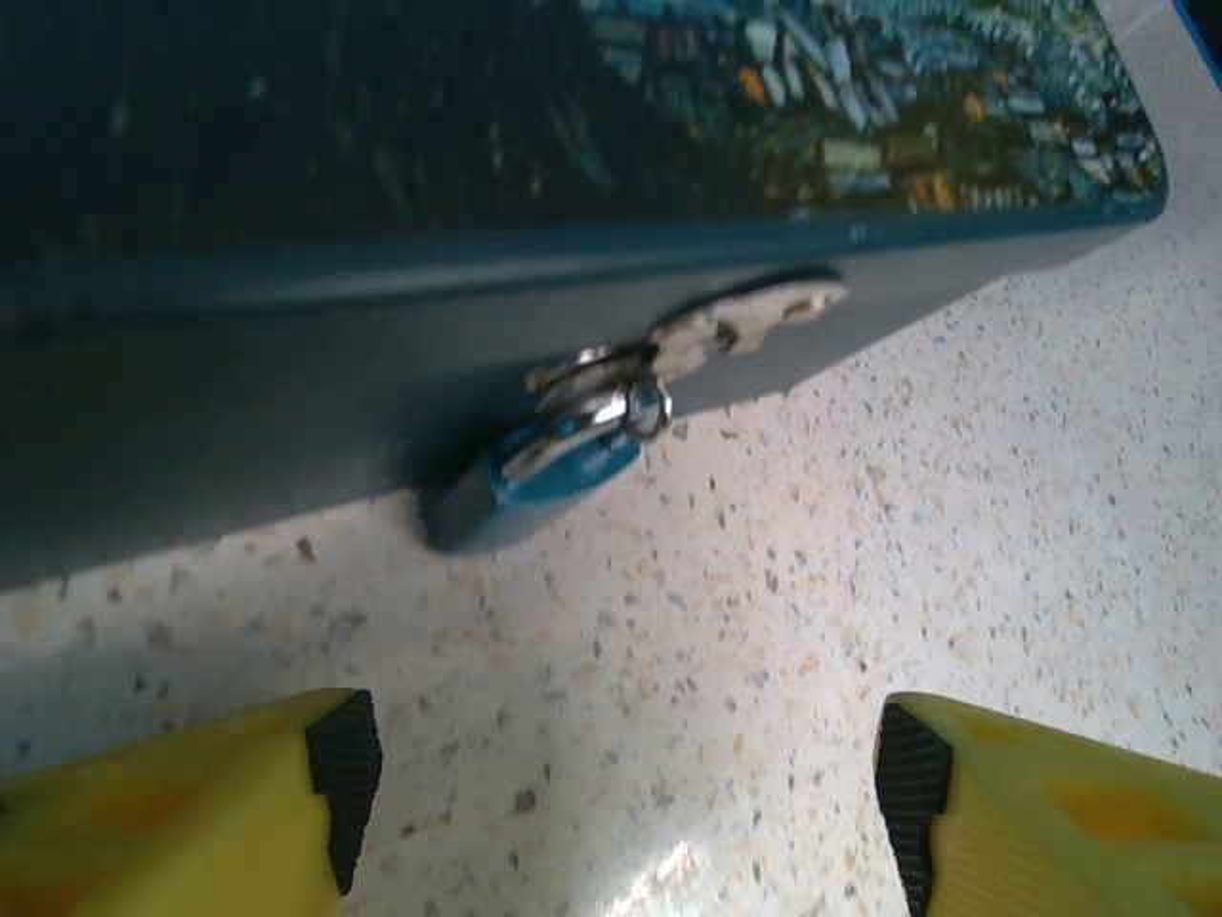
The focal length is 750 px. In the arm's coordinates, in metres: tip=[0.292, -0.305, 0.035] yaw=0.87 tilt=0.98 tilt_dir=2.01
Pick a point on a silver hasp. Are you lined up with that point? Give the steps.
Silver hasp: pixel (747, 312)
Spot straight below the gripper: (536, 733)
Error right in the picture ≈ -0.013 m (as if seen from straight overhead; perspective puts the point's pixel right of the landing spot)
Error up in the picture ≈ 0.034 m
Picture right, in the arm's axes = (cos(yaw), sin(yaw)) = (cos(0.87), sin(0.87)) = (0.645, 0.764)
Picture up, in the arm's axes = (-sin(yaw), cos(yaw)) = (-0.764, 0.645)
Move = error right × picture right + error up × picture up = -0.013 × (0.645, 0.764) + 0.034 × (-0.764, 0.645) = (-0.034, 0.012) m
Goal = tip + move = (0.292, -0.305) + (-0.034, 0.012) = (0.258, -0.293) m
Distance to move = √((-0.034)² + 0.012²) = 0.036 m
Lined up (within 0.02 m)? 0.036 ≥ 0.02, so no
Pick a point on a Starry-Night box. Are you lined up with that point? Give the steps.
Starry-Night box: pixel (380, 289)
Spot straight below the gripper: (536, 733)
Error right in the picture ≈ -0.046 m
Error up in the picture ≈ 0.020 m
Picture right, in the arm's axes = (cos(yaw), sin(yaw)) = (cos(0.87), sin(0.87)) = (0.645, 0.764)
Picture up, in the arm's axes = (-sin(yaw), cos(yaw)) = (-0.764, 0.645)
Move = error right × picture right + error up × picture up = -0.046 × (0.645, 0.764) + 0.020 × (-0.764, 0.645) = (-0.045, -0.022) m
Goal = tip + move = (0.292, -0.305) + (-0.045, -0.022) = (0.247, -0.327) m
Distance to move = √((-0.045)² + (-0.022)²) = 0.050 m
Lined up (within 0.02 m)? 0.050 ≥ 0.02, so no
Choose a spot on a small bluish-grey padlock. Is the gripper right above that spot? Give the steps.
Small bluish-grey padlock: pixel (539, 476)
Spot straight below the gripper: (536, 733)
Error right in the picture ≈ -0.016 m
Error up in the picture ≈ 0.030 m
Picture right, in the arm's axes = (cos(yaw), sin(yaw)) = (cos(0.87), sin(0.87)) = (0.645, 0.764)
Picture up, in the arm's axes = (-sin(yaw), cos(yaw)) = (-0.764, 0.645)
Move = error right × picture right + error up × picture up = -0.016 × (0.645, 0.764) + 0.030 × (-0.764, 0.645) = (-0.033, 0.007) m
Goal = tip + move = (0.292, -0.305) + (-0.033, 0.007) = (0.259, -0.298) m
Distance to move = √((-0.033)² + 0.007²) = 0.034 m
Lined up (within 0.02 m)? 0.034 ≥ 0.02, so no
